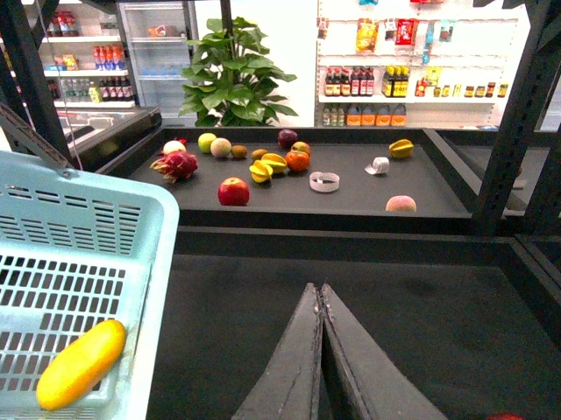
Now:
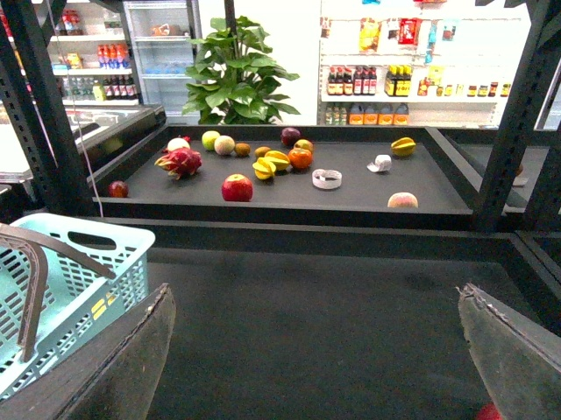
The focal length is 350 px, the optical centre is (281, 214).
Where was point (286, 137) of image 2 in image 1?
[283, 139]
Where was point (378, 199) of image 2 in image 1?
[376, 203]
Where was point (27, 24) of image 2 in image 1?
[17, 26]
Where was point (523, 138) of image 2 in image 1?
[523, 141]
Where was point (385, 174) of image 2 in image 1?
[383, 177]
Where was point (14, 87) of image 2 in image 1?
[3, 89]
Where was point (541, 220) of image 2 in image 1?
[541, 224]
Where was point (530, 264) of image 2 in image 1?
[531, 270]
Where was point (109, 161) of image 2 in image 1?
[103, 165]
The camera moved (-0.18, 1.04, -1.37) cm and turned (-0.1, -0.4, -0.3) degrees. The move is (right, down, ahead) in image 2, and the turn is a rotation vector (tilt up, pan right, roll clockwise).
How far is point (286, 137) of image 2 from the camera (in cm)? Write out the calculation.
Match in image 1: (283, 139)
Lens distortion: small
With the camera's turn undone = (283, 139) rotated by (0.1, 0.4, 0.3) degrees = (286, 138)
Parallax in y = 138 - 137 = 1 px, too small to triangulate
Depth by eye ≈ 147.2 cm
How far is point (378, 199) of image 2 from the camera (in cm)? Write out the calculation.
Match in image 1: (376, 203)
Lens distortion: small
With the camera's turn undone = (376, 203) rotated by (0.1, 0.4, 0.3) degrees = (379, 203)
Parallax in y = 203 - 199 = 4 px, too small to triangulate
Depth by eye ≈ 106.3 cm
